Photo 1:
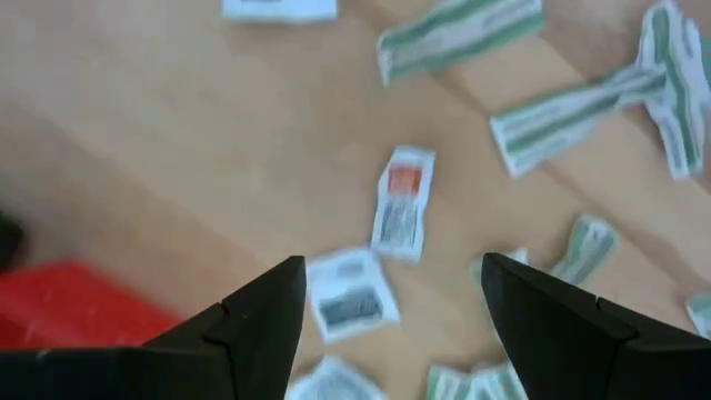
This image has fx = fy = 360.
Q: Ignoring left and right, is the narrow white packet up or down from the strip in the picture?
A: down
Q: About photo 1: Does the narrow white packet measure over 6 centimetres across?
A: no
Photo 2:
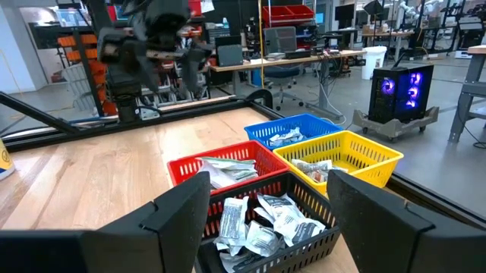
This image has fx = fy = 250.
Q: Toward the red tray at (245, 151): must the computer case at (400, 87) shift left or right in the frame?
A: left
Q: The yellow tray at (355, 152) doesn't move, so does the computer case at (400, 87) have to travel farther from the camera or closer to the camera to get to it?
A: closer
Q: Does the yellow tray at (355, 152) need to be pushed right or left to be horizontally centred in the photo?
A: left
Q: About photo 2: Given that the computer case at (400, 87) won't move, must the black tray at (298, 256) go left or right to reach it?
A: right
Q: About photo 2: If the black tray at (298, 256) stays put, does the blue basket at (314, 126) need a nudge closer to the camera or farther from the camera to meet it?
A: closer
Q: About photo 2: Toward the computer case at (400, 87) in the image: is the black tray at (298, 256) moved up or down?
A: up
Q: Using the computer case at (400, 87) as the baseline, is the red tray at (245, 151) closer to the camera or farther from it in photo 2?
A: closer
